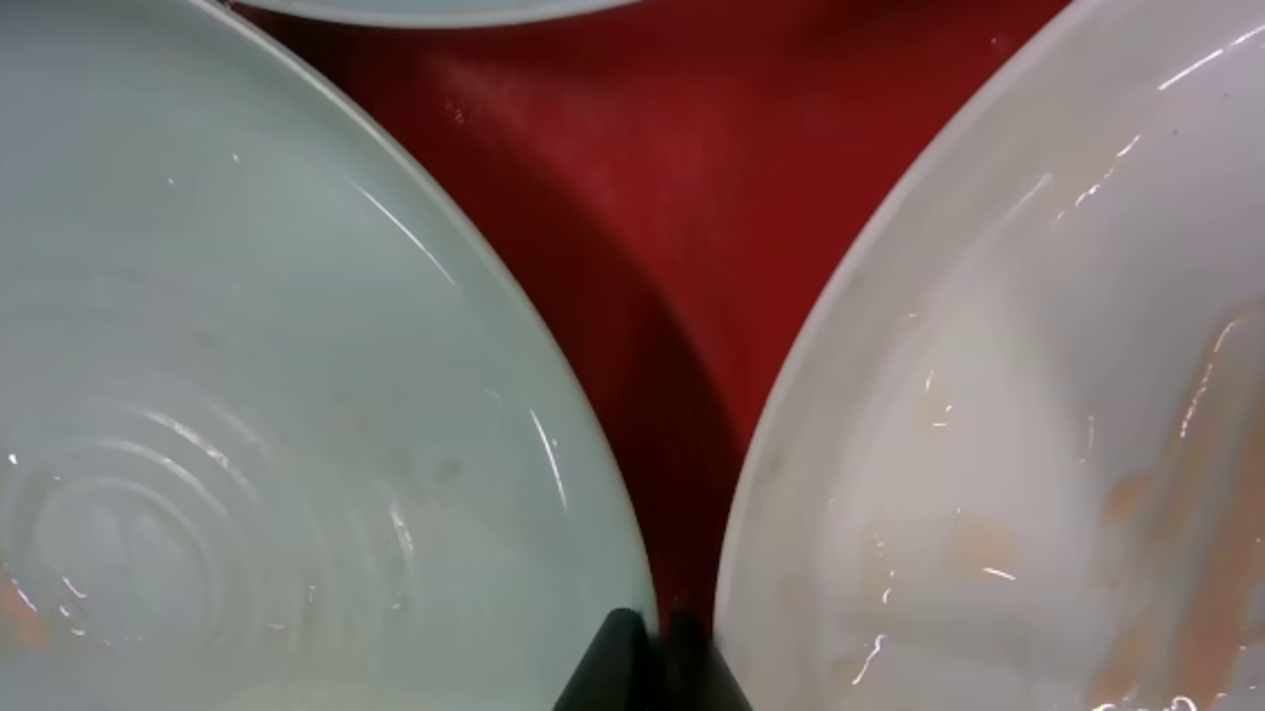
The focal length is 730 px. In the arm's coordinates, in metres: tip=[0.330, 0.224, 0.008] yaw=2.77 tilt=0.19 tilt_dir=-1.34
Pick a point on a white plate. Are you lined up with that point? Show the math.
White plate: at (1145, 170)
Spot straight below the gripper: (662, 584)
Offset right in the image ~ 0.057 m
Offset up in the image ~ 0.060 m
Image right, in the arm's axes = (cos(yaw), sin(yaw)) = (cos(2.77), sin(2.77)) = (-0.932, 0.363)
Image up, in the arm's axes = (-sin(yaw), cos(yaw)) = (-0.363, -0.932)
Move = offset right * image right + offset up * image up = 0.057 * (-0.932, 0.363) + 0.060 * (-0.363, -0.932) = (-0.075, -0.035) m
New position = tip + move = (0.330, 0.224) + (-0.075, -0.035) = (0.255, 0.189) m
Distance to move = sqrt((-0.075)**2 + (-0.035)**2) = 0.083 m
Lined up (within 0.02 m)? 0.083 >= 0.02, so no
